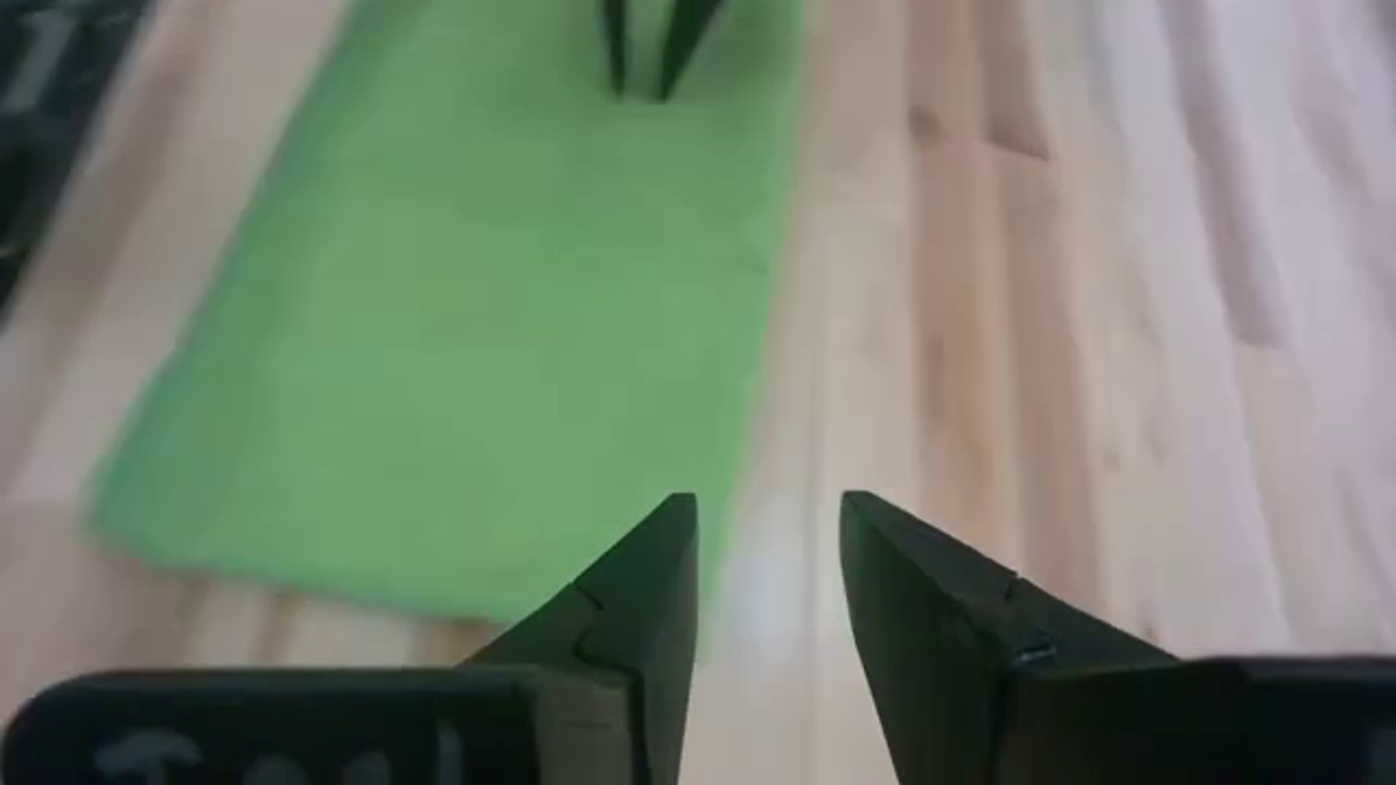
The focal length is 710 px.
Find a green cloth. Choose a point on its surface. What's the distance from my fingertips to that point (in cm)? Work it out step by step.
Where the fingertips would meet: at (770, 515), depth ≈ 10.9 cm
Green cloth: at (463, 369), depth ≈ 25.0 cm
Forward = object depth - fingertip depth = 25.0 - 10.9 = 14.1 cm
Right of the fingertips ≈ -9.5 cm
Down from the fingertips ≈ -2.8 cm
Total distance = sqrt(forward^2 + right^2 + down^2) = sqrt(14.1^2 + (-9.5)^2 + (-2.8)^2) = 17.2 cm
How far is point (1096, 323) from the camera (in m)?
0.330
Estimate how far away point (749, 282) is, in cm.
29.1
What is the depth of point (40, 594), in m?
0.197
